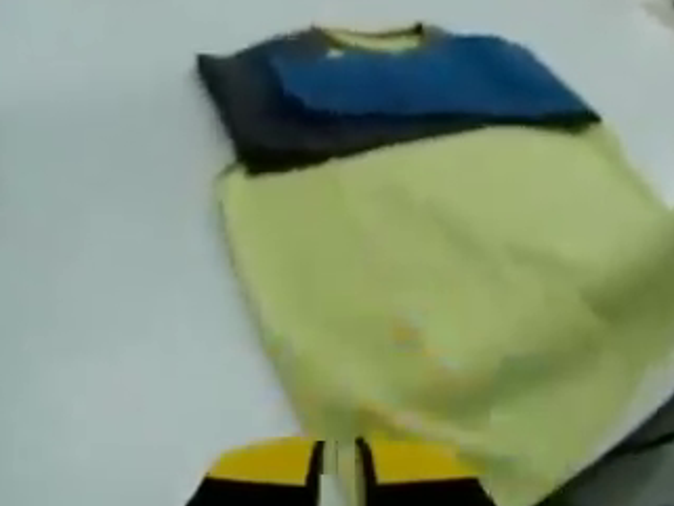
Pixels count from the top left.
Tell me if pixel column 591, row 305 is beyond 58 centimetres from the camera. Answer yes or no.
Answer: no
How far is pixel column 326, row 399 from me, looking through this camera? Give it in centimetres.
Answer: It's about 19.4 centimetres away.
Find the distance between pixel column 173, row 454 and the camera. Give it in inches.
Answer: Roughly 6.7 inches.
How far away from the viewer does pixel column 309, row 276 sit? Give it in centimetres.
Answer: Around 23.4 centimetres.
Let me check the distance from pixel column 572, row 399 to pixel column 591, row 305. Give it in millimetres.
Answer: Somewhere around 67 millimetres.
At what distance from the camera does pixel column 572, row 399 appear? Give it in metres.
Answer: Pixel column 572, row 399 sits about 0.207 metres away.
